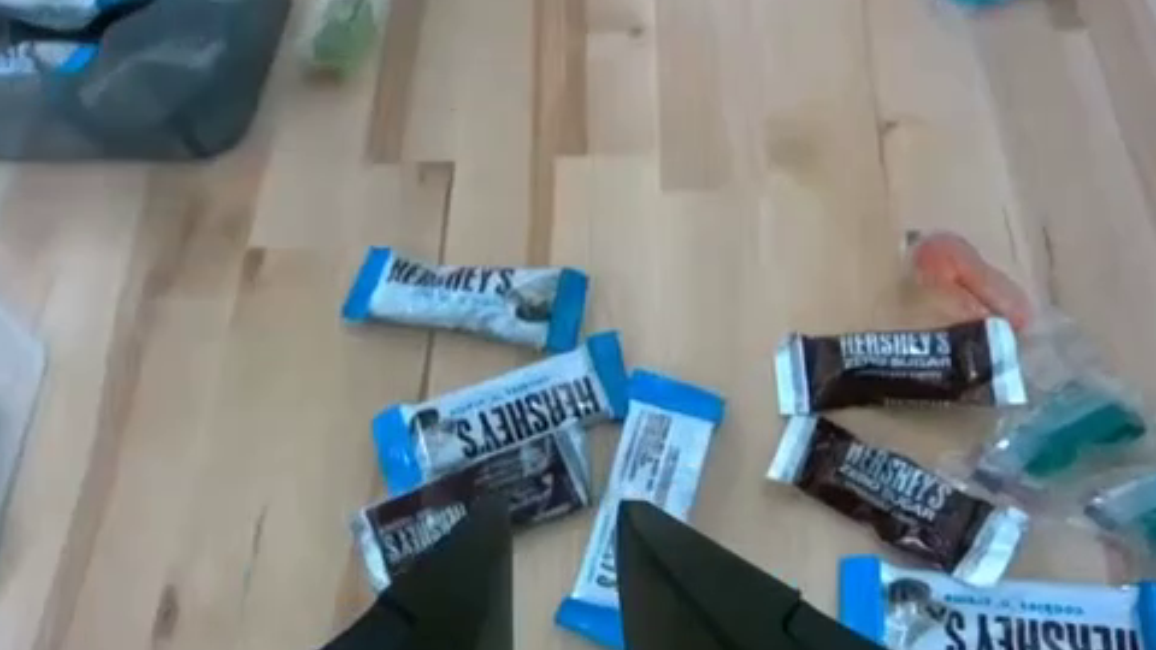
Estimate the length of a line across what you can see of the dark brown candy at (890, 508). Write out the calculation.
Real span ≈ 2.6 cm
Opposite edges: (878, 536), (913, 462)
Apparent span = sqrt((913 - 878)^2 + (536 - 462)^2) = 82 px
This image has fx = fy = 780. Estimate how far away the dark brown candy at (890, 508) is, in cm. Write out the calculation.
Distance = focal length * real span / apparent span = 780 * 2.6 / 82 = 24.7 cm
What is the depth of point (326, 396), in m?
0.299
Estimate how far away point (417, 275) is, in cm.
30.4
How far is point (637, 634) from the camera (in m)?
0.091
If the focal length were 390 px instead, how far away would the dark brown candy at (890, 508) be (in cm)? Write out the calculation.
Distance = focal length * real span / apparent span = 390 * 2.6 / 82 = 12.4 cm
